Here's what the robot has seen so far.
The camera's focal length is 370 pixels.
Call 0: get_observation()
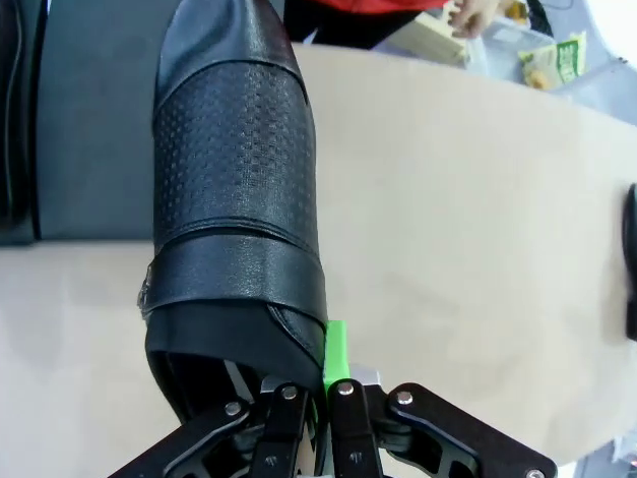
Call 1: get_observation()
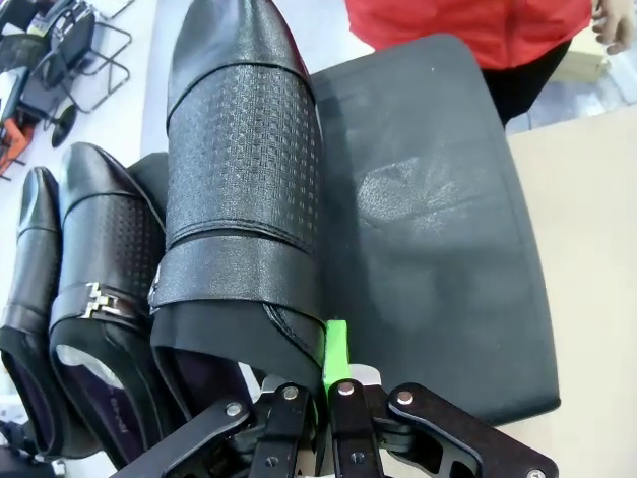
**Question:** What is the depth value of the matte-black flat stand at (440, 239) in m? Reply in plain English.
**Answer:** The camera is 0.210 m from the matte-black flat stand at (440, 239).

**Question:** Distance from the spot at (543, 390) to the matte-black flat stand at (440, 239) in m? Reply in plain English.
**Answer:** I'd say 0.121 m.

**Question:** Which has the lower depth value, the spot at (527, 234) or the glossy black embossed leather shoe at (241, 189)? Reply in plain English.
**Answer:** The glossy black embossed leather shoe at (241, 189), it seems.

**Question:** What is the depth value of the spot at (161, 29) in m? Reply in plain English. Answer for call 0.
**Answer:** 0.244 m.

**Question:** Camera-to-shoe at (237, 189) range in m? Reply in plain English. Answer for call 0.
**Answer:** Maybe 0.119 m.

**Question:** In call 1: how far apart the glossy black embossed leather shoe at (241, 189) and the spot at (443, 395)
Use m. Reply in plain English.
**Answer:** Around 0.179 m, point to point.

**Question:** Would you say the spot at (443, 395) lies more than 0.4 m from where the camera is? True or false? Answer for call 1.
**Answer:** False.

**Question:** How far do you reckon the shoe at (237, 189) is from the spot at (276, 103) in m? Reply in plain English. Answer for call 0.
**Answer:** My estimate is 0.039 m.

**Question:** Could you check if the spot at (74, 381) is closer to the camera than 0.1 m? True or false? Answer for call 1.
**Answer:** False.

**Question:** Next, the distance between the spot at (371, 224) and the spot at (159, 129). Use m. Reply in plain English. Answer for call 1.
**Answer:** Looks like 1.902 m.

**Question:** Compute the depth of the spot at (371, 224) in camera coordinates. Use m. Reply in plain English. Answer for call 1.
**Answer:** Roughly 0.222 m.

